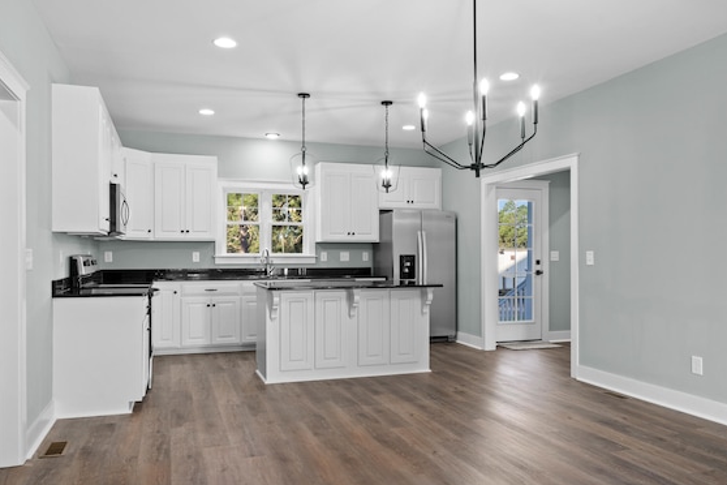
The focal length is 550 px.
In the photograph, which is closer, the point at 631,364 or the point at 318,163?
the point at 631,364

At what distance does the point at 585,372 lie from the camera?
510 cm

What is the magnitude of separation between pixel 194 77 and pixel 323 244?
330 centimetres

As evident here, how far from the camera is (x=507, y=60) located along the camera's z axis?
4438 mm

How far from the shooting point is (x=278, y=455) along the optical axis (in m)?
3.14

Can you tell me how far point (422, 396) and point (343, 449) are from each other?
1363 mm

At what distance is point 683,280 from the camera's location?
4.19 meters

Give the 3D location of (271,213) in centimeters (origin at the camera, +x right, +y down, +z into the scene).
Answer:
(-123, -39, 740)

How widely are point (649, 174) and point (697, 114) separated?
1.86 feet

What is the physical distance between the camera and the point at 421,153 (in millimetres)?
8030

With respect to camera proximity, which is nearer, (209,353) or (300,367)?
(300,367)

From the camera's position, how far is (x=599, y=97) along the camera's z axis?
197 inches

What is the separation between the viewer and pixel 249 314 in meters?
6.66

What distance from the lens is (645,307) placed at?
14.8 ft

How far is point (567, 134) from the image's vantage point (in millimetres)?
5363

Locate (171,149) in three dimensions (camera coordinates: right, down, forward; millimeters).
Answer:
(-2397, -1159, 6856)

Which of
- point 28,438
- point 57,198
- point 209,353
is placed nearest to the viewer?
point 28,438

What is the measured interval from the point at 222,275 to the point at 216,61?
10.7 feet

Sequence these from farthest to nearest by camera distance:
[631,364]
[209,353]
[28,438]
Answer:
[209,353] → [631,364] → [28,438]

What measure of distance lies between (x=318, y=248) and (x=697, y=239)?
15.1 ft

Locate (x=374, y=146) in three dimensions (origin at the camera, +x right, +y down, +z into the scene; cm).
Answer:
(15, -134, 777)

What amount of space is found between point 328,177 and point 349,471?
15.7 ft

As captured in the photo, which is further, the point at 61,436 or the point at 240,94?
the point at 240,94
